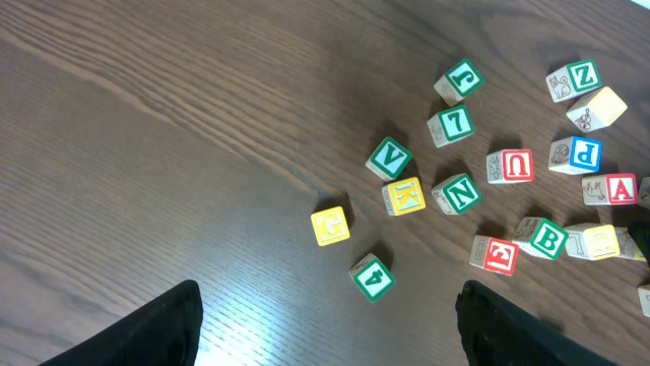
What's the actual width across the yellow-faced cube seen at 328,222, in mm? 29 mm.
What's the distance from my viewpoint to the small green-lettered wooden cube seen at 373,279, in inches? 11.8 in.
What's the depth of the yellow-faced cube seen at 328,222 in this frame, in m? 0.303 m.
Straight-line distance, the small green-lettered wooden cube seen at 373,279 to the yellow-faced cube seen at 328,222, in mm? 66 mm.
